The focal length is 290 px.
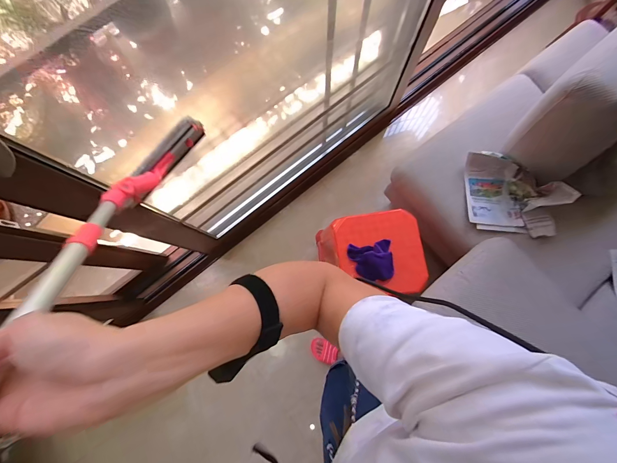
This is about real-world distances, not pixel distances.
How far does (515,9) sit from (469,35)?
0.443 metres

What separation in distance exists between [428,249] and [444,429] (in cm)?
108.1

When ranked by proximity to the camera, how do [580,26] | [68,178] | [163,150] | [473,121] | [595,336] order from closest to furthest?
[68,178], [163,150], [595,336], [473,121], [580,26]

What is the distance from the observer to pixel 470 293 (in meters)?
0.832

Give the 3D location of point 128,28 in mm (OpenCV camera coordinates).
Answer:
(-720, -811, 1143)

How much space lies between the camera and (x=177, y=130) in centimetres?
57.1

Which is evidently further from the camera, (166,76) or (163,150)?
(166,76)

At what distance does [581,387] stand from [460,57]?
1.775 meters

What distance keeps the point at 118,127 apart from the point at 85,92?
184 mm

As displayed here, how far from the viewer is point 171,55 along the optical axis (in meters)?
1.319

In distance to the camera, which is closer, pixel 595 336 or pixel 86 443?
pixel 595 336

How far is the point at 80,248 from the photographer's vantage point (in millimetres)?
314

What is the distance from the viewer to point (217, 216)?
1189mm

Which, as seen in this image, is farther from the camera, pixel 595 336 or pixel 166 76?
pixel 166 76

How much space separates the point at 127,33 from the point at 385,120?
1183 mm

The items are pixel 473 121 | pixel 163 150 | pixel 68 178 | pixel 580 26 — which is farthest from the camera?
pixel 580 26

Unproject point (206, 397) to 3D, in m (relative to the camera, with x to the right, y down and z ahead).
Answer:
(-0.477, 0.778, 1.339)

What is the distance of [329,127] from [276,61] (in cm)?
72.8

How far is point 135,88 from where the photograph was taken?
1.192m

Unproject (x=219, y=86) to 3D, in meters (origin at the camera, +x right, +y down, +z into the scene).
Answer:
(-0.499, -0.806, 1.592)

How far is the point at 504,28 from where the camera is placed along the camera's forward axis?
1.639m

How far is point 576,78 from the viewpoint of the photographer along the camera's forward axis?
0.659 metres
